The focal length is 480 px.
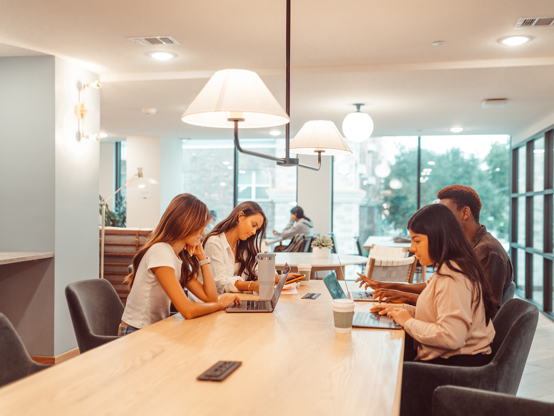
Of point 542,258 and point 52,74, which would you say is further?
point 542,258

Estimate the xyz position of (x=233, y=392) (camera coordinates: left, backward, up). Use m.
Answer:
(0.10, -1.11, -0.43)

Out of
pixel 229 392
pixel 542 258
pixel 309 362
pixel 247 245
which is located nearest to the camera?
pixel 229 392

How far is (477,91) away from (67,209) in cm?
374

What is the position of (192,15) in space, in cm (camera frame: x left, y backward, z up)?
(51, -291, 116)

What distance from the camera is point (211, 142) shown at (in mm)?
8555

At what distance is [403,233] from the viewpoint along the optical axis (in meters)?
7.69

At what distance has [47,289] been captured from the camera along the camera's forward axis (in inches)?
146

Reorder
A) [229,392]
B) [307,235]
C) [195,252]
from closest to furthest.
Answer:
[229,392]
[195,252]
[307,235]

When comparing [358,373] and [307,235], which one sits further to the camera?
[307,235]

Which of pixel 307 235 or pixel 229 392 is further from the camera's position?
pixel 307 235

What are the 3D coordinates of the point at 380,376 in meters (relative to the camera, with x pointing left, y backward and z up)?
(-0.27, -1.24, -0.44)

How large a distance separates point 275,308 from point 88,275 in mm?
2577

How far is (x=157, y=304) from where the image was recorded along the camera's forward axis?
2.11 m

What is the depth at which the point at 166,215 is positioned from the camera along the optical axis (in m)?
2.21

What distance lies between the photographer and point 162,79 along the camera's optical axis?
421cm

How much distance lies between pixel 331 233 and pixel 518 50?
4351 millimetres

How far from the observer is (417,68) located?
377 cm

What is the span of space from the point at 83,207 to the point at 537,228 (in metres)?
5.21

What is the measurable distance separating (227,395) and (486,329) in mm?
1105

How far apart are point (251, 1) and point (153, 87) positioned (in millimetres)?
2072

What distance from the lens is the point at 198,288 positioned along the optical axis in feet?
7.66

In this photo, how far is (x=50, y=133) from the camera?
12.2 feet
